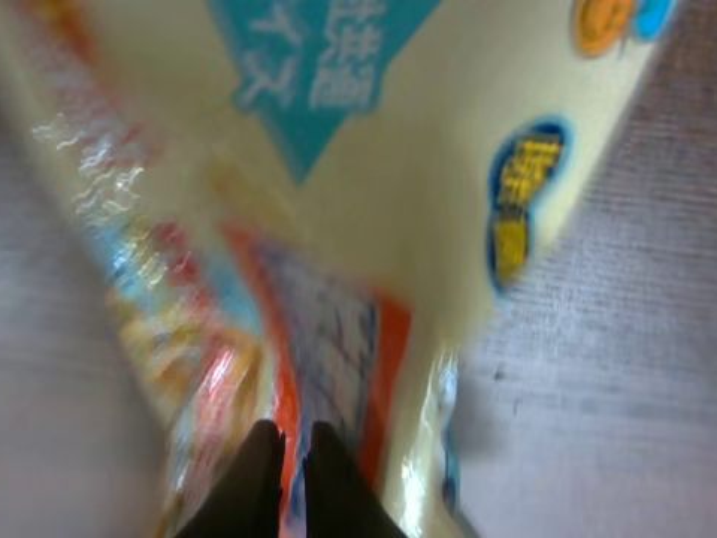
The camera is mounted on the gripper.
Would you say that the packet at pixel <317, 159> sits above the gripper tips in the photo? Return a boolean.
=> true
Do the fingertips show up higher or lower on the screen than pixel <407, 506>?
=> higher
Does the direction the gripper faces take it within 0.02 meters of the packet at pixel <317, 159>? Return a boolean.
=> false
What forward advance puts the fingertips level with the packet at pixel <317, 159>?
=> 0.04 meters
